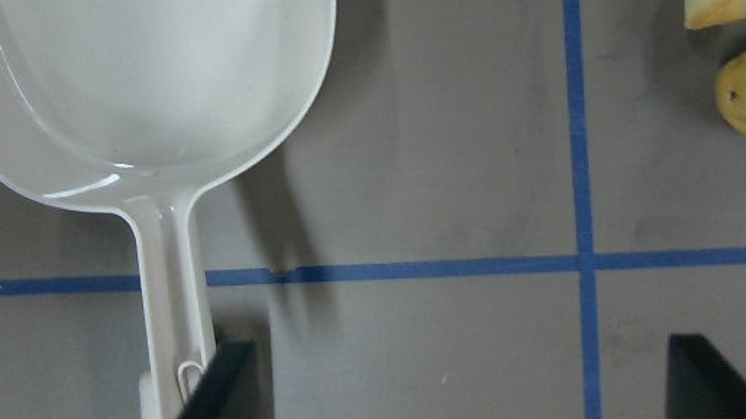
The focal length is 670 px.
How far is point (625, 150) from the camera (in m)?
0.392
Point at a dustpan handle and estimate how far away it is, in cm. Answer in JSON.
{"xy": [177, 312], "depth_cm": 33.5}
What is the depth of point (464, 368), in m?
0.403
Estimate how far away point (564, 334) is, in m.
0.399
